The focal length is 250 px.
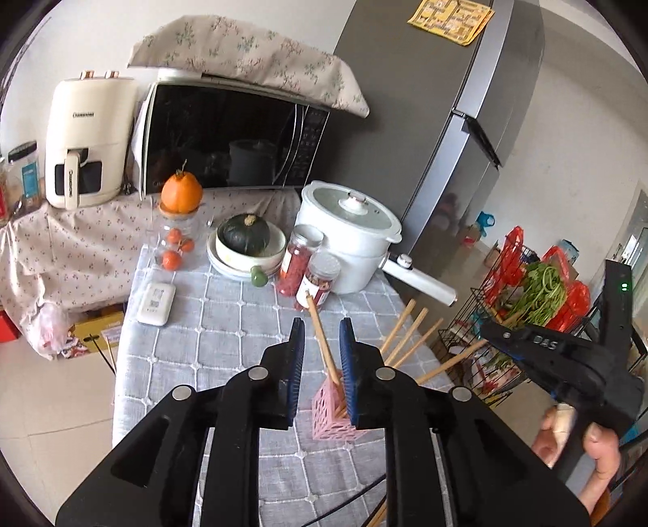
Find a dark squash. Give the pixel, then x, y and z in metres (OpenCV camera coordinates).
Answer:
(245, 239), at (-0.154, -0.050, 0.475)

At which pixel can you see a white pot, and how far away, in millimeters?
(348, 239), 475 millimeters

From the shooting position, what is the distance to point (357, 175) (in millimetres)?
782

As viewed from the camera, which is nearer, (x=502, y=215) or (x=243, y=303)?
(x=243, y=303)

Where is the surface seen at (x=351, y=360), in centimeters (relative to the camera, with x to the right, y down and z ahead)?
(1.1, 3.7, 9.2)

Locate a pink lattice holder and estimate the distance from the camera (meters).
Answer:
[324,418], 0.274 meters

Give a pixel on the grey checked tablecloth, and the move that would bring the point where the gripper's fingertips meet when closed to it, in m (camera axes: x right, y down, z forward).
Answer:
(227,324), offset (-0.170, 0.070, 0.279)

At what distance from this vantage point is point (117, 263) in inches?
18.78

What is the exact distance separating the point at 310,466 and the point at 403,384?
30.4cm

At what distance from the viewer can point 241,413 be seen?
0.199ft

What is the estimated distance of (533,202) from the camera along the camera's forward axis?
73.76 inches

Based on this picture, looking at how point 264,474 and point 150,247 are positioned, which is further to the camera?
point 150,247

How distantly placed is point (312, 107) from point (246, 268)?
0.431 m

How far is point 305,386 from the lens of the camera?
37.0 cm

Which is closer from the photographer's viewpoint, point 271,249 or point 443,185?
point 271,249

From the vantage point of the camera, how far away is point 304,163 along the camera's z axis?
2.160ft

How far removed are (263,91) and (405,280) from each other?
0.545 meters

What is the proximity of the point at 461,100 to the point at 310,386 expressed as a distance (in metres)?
0.752

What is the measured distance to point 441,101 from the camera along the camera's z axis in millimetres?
521

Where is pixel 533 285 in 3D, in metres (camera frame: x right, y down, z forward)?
(0.429, 0.042, 0.374)

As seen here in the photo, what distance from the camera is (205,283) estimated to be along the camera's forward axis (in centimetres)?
46.1
